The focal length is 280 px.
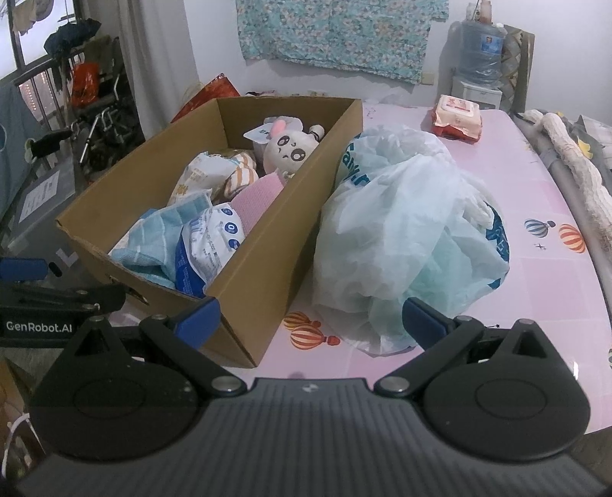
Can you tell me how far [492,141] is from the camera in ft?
1.87

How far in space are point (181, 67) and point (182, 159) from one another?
4.532 ft

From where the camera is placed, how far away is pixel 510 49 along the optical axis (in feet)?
3.65

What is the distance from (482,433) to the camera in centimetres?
3.8

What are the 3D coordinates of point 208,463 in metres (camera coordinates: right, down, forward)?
(-0.017, 0.038, 0.035)

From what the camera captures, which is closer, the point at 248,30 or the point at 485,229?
the point at 485,229

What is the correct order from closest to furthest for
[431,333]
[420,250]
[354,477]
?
[354,477]
[431,333]
[420,250]

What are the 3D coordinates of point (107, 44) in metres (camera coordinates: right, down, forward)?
(-1.803, -1.729, 1.624)

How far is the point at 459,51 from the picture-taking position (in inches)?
53.49

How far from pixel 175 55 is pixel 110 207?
1519mm

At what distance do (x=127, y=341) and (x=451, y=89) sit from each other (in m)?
2.05

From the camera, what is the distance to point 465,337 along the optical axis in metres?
0.07

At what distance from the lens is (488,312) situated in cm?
28.4

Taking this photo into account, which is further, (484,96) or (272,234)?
(484,96)

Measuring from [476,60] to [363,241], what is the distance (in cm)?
170.8

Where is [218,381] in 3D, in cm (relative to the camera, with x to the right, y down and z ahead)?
(-2.1, 3.3, 5.8)

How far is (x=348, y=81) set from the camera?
1.78 meters

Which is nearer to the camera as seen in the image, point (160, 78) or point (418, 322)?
point (418, 322)

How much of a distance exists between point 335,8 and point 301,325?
1984 mm

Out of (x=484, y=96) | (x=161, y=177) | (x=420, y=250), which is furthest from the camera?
(x=484, y=96)

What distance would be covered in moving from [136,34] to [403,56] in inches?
69.01

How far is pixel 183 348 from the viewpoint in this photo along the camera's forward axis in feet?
0.23

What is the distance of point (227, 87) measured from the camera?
5.037ft
